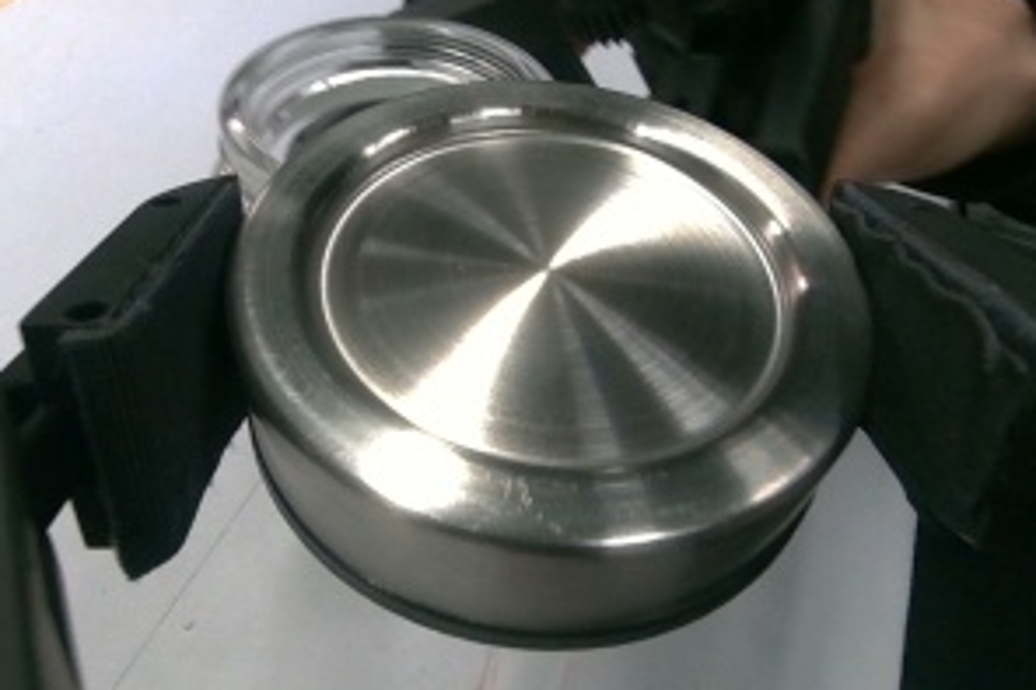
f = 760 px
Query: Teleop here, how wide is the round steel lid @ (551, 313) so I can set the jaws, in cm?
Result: Approx. 7.0 cm.
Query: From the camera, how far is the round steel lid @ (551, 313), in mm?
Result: Approx. 91 mm.
